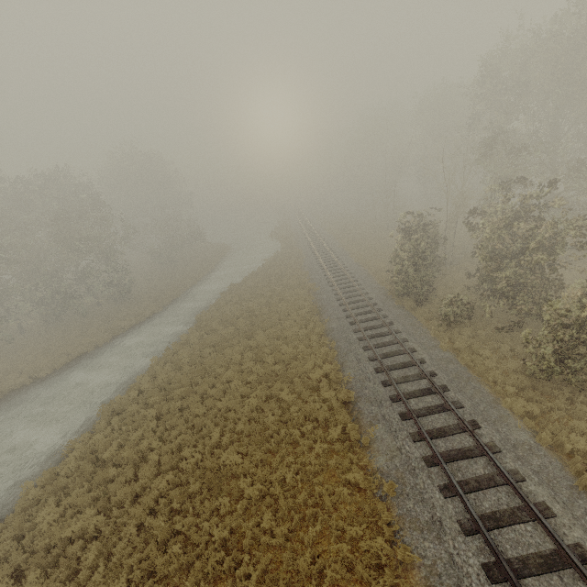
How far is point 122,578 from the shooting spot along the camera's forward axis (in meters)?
8.59

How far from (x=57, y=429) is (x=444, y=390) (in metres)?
20.3

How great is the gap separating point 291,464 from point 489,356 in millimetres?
10821

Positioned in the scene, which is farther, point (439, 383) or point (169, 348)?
point (169, 348)

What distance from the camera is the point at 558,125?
75.8 feet

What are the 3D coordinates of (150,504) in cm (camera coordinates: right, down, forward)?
(-526, 779, 1082)

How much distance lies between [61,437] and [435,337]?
2100 centimetres

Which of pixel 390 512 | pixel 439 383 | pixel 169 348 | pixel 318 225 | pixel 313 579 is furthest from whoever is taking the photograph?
pixel 318 225

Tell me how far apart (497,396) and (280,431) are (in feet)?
30.2

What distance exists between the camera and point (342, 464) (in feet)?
34.9

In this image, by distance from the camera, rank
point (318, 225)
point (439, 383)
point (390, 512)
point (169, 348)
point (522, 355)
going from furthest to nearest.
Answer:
point (318, 225) → point (169, 348) → point (522, 355) → point (439, 383) → point (390, 512)

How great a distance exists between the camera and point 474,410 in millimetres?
11344

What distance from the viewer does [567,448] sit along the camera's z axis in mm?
9602

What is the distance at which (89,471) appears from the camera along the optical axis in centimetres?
1253

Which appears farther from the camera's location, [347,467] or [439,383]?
[439,383]

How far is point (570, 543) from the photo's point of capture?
7297 mm

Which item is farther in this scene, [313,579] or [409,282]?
[409,282]

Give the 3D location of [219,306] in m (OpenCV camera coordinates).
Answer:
(-6.73, 1.21, 26.75)

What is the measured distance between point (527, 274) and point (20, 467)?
87.1 ft

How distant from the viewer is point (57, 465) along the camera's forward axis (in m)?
13.8

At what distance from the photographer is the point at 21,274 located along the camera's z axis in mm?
30000
